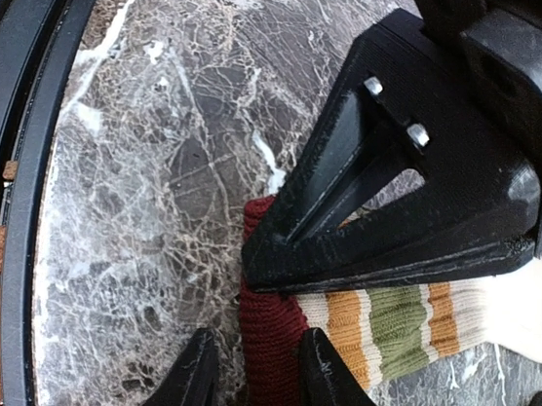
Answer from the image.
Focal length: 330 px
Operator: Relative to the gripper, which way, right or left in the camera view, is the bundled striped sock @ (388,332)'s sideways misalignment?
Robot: Right.
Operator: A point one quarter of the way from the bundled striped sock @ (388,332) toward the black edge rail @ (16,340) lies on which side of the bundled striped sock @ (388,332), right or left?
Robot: Left.
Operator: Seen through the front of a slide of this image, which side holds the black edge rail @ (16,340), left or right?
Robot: Left.
